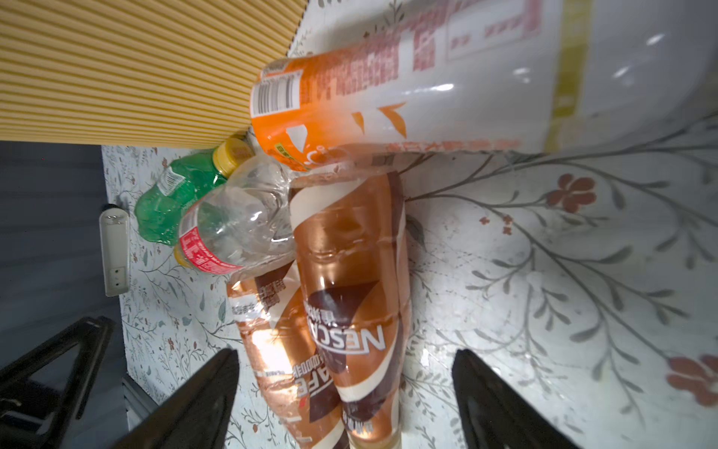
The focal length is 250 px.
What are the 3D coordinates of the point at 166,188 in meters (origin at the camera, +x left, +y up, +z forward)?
(0.170, 0.028, 0.238)

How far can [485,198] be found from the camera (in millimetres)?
127

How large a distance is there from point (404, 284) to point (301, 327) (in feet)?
0.22

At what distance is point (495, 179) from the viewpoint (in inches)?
4.86

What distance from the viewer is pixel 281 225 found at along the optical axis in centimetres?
15.3

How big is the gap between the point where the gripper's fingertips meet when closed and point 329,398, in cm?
7.7

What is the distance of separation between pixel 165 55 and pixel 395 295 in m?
0.17

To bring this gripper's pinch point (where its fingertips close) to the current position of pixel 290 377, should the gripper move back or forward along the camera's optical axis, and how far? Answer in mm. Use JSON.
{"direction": "forward", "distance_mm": 50}

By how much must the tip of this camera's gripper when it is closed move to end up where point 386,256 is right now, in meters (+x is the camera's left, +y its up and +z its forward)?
(-0.018, 0.036, 0.013)

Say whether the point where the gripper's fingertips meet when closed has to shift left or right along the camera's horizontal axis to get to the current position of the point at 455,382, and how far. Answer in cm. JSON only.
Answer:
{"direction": "right", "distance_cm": 4.5}

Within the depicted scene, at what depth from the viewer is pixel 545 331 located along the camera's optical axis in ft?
0.39

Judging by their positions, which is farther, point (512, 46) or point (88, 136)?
point (88, 136)

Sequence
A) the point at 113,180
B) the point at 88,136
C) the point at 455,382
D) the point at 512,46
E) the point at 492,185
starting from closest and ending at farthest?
the point at 512,46
the point at 455,382
the point at 492,185
the point at 88,136
the point at 113,180

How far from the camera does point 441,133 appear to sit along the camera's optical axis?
0.09m

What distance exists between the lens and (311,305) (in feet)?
0.39

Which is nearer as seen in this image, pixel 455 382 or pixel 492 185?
pixel 455 382

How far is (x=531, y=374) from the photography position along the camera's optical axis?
0.12m

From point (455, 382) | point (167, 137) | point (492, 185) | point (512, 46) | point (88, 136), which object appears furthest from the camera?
point (167, 137)

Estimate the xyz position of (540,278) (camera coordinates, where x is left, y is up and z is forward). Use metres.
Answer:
(-0.091, -0.026, 0.117)

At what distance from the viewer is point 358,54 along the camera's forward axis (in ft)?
0.33

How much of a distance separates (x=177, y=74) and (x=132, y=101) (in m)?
0.03

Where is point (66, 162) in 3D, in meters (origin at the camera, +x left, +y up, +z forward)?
(0.568, 0.108, 0.509)

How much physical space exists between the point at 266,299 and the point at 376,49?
12.5 centimetres

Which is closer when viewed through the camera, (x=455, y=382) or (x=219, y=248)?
(x=455, y=382)

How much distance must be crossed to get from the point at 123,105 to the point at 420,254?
0.637ft

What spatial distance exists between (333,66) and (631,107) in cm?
9.5

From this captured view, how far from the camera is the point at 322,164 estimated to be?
0.463ft
